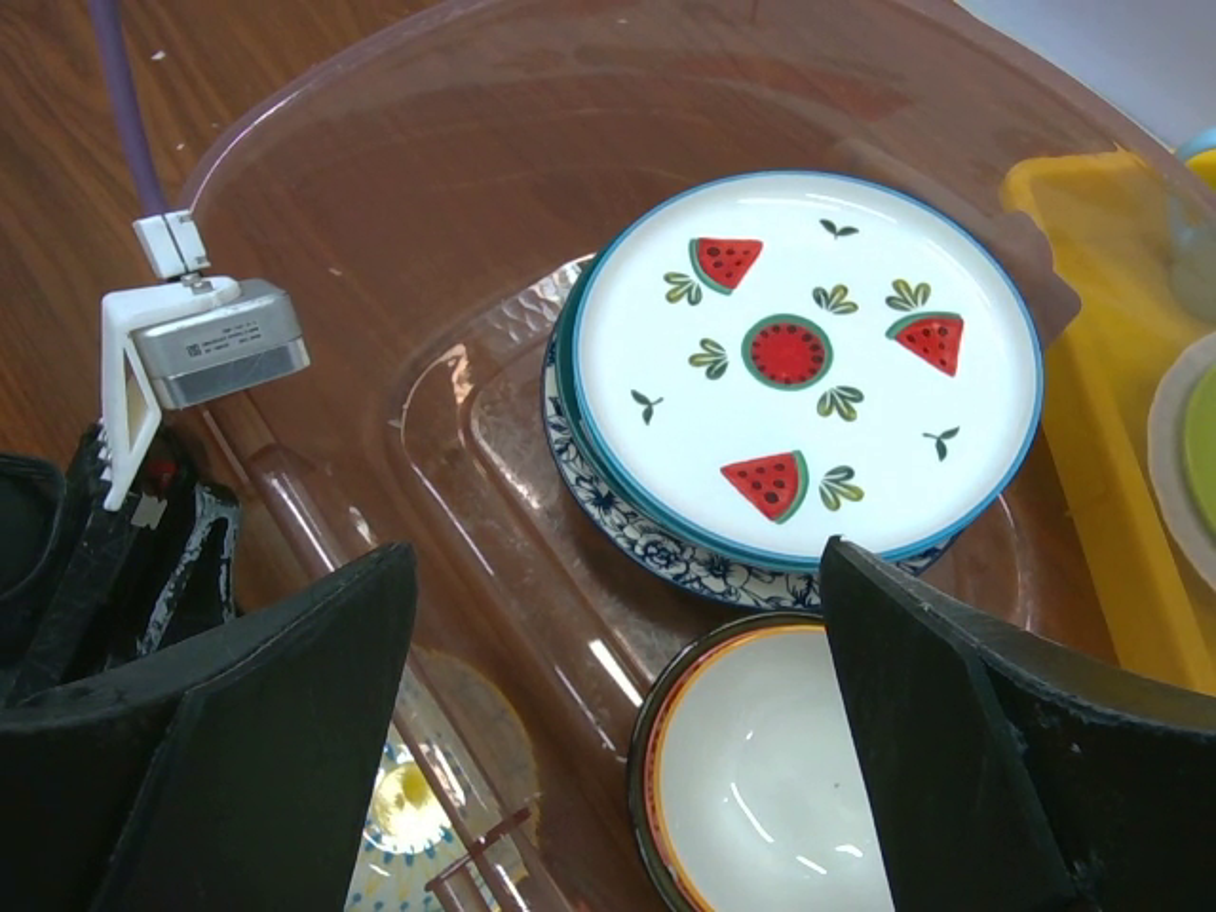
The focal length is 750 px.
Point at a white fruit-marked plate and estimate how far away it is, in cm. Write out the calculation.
Location: (808, 361)
Opposite edges: (574, 401), (1034, 337)
Span in the image = √((1034 − 574)² + (401 − 337)²) = 464 px
Actual span ≈ 20.7 cm
Distance = focal length × actual span ÷ span in the image = 750 × 20.7 ÷ 464 = 33.5 cm
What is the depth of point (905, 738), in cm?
10.5
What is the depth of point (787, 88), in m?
0.50
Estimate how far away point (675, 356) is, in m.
0.34
